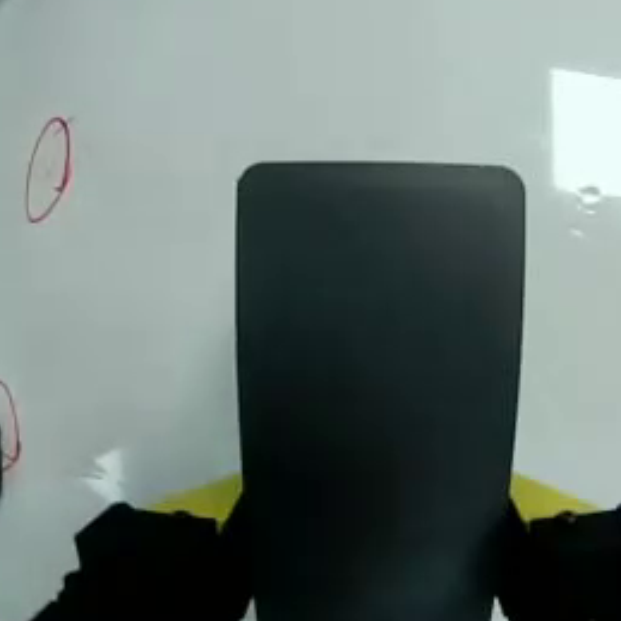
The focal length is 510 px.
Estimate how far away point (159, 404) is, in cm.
19.3
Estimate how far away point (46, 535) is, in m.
0.198
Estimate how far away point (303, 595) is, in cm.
8.7
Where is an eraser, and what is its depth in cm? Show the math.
Pixel: (377, 411)
Edge pixels: (241, 428), (514, 431)
Size in pixels = √((514 - 241)² + (431 - 428)²) = 273 px
Physical size ≈ 4.9 cm
Distance from the camera = focal length × physical size / size in pixels = 510 × 4.9 / 273 = 9.2 cm
